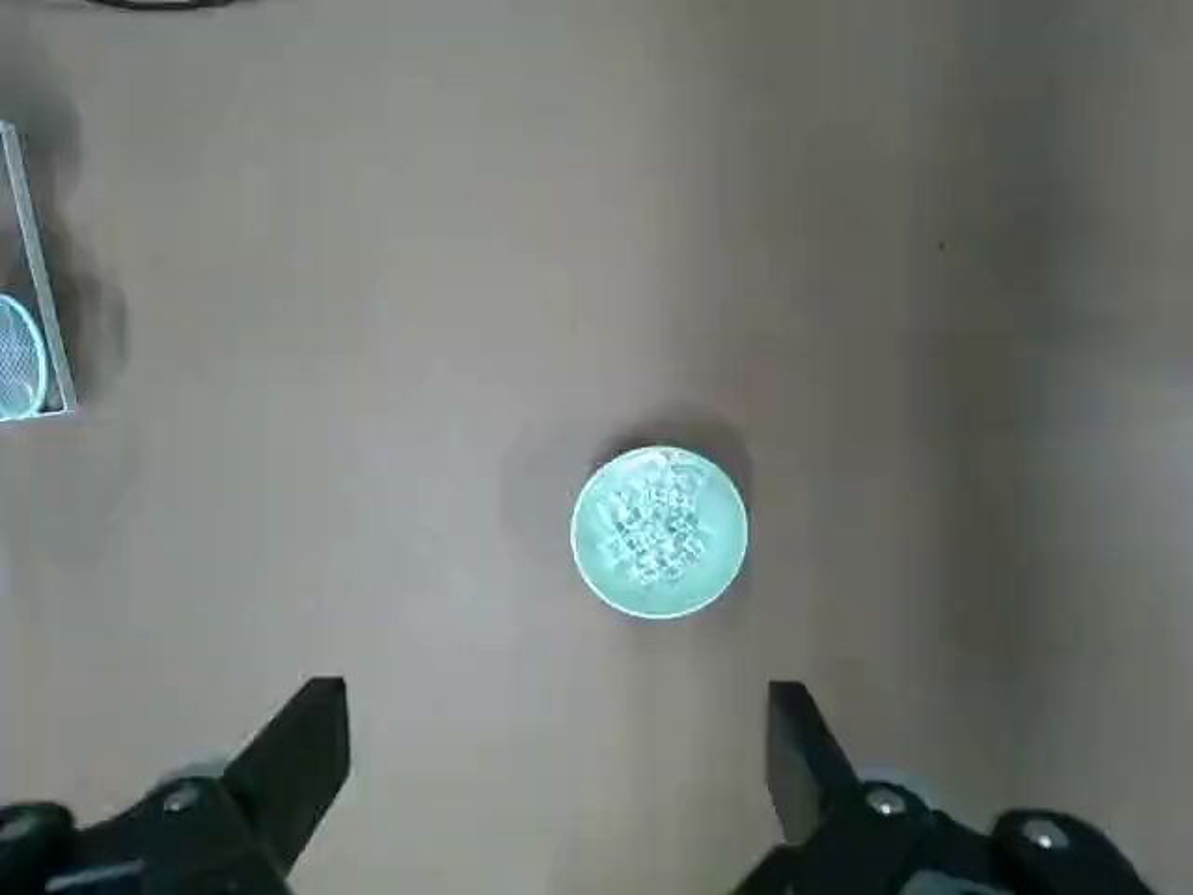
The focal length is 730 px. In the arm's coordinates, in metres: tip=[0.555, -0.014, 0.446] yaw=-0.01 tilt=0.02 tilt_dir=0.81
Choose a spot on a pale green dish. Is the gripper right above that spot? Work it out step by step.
Pale green dish: pixel (660, 526)
Spot straight below the gripper: (592, 458)
Gap right in the image ~ 0.056 m
Gap up in the image ~ -0.055 m
Image right, in the arm's axes = (cos(yaw), sin(yaw)) = (cos(-0.01), sin(-0.01)) = (1.000, -0.010)
Image up, in the arm's axes = (-sin(yaw), cos(yaw)) = (0.010, 1.000)
Move = gap right * image right + gap up * image up = 0.056 * (1.000, -0.010) + (-0.055) * (0.010, 1.000) = (0.055, -0.056) m
Goal = tip + move = (0.555, -0.014) + (0.055, -0.056) = (0.610, -0.070) m
Distance to move = sqrt(0.055**2 + (-0.056)**2) = 0.078 m
Lined up (within 0.02 m)? 0.078 >= 0.02, so no
